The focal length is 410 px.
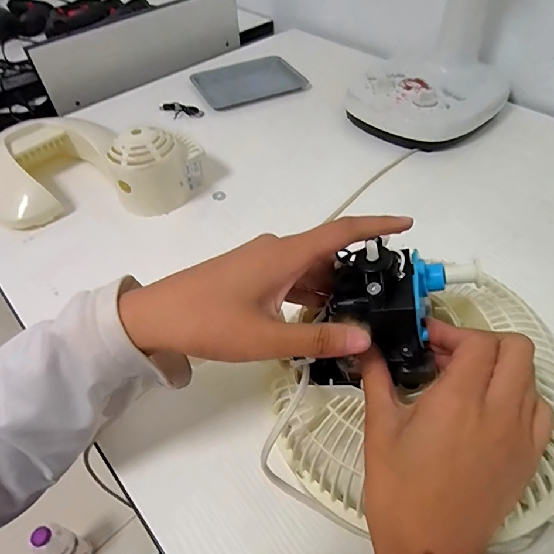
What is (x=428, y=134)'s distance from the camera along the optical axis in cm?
51.7

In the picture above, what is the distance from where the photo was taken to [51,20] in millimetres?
798

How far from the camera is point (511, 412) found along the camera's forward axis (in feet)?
0.62

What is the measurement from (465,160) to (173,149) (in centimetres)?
36.1

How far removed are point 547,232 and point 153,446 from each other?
0.45 meters

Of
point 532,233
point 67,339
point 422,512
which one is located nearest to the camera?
point 422,512

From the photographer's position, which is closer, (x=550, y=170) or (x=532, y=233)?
(x=532, y=233)

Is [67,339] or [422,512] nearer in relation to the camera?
[422,512]

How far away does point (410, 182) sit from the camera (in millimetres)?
501

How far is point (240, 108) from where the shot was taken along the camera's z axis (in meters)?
0.62

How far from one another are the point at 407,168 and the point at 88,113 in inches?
19.55

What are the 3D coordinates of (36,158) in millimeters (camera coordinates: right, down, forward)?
(-292, -144, 499)

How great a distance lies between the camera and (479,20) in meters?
0.55

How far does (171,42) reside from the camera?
733 millimetres

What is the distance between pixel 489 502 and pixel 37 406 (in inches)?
8.91

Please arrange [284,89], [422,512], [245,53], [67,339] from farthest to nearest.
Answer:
[245,53] > [284,89] > [67,339] > [422,512]

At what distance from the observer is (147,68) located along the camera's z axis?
737 millimetres

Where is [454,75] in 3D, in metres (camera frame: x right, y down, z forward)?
(0.245, -0.278, 0.566)

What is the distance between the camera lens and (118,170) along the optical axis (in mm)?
438

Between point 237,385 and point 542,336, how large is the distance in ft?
0.72

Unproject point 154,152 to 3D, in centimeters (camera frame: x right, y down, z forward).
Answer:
(-12.9, -13.2, 43.4)

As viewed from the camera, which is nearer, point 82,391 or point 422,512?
point 422,512

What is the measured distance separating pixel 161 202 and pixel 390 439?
0.36 m
